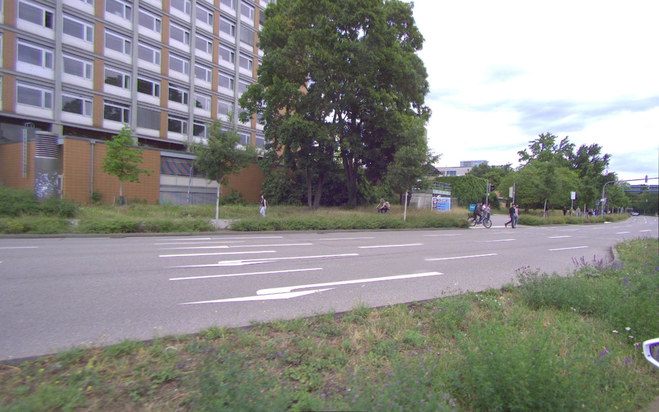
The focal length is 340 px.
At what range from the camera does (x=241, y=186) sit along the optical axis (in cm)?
3459

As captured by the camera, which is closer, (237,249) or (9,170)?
(237,249)

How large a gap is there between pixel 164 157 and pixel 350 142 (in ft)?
53.3

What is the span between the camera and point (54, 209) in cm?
1710

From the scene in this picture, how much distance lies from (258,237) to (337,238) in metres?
3.24

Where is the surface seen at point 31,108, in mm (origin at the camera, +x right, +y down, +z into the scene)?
(-27779, -8858, 31176)

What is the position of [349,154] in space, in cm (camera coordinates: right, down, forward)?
(137, -416, 2714)

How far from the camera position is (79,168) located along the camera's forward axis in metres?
24.2

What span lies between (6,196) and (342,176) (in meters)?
27.7

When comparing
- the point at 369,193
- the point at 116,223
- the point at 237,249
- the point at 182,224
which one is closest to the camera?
the point at 237,249

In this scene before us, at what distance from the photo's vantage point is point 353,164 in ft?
110

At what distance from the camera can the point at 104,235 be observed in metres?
12.9

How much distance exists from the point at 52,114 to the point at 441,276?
1573 inches

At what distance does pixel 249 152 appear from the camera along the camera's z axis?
15634 mm

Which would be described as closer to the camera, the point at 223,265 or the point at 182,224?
the point at 223,265

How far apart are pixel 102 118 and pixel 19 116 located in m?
6.71

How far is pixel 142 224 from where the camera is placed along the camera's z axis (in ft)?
47.1

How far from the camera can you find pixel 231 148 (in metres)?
15.6

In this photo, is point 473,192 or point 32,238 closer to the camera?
point 32,238

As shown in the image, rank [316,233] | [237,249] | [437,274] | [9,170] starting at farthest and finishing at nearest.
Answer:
[9,170] → [316,233] → [237,249] → [437,274]

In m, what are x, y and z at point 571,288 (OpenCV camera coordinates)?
(3.23, 1.04, 4.56)

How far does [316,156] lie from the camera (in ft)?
78.3

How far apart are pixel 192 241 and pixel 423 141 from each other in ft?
63.0
